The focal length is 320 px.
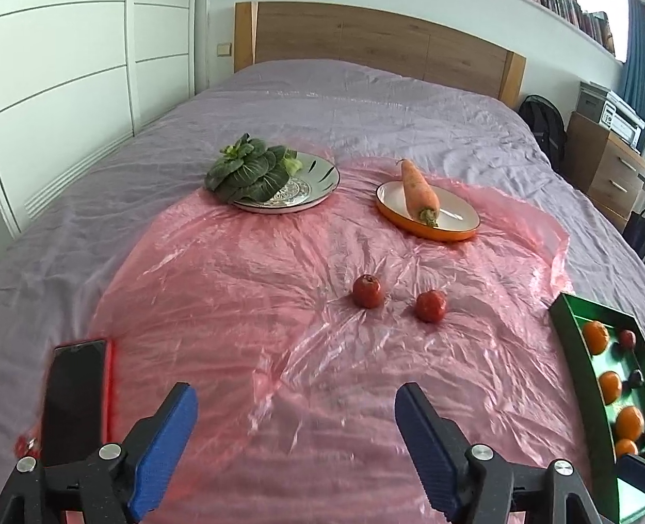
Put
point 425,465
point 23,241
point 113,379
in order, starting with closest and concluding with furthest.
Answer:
point 425,465
point 113,379
point 23,241

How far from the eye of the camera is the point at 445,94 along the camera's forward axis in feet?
3.911

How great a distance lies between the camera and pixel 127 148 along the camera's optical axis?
583mm

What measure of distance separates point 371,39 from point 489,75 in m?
0.654

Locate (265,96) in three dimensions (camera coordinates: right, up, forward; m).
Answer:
(-0.182, 0.585, 0.988)

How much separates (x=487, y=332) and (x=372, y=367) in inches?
5.41

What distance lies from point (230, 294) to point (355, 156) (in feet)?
1.304

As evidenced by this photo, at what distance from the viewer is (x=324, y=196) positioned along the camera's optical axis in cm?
44.2

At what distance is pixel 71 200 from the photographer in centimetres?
41.4

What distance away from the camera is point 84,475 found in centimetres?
4.7

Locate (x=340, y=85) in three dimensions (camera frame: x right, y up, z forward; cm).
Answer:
(8.6, 72.1, 115.1)

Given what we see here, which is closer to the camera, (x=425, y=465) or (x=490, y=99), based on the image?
(x=425, y=465)

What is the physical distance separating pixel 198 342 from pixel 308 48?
1.652 meters

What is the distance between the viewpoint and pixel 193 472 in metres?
0.169

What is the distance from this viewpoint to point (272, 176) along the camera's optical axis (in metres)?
0.425

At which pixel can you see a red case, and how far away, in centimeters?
[78,399], 19.2 centimeters

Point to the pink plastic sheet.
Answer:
[271, 315]

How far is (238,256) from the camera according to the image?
32.6 cm

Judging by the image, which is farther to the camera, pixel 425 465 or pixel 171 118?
pixel 171 118

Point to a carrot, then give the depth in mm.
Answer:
[429, 207], 425 mm
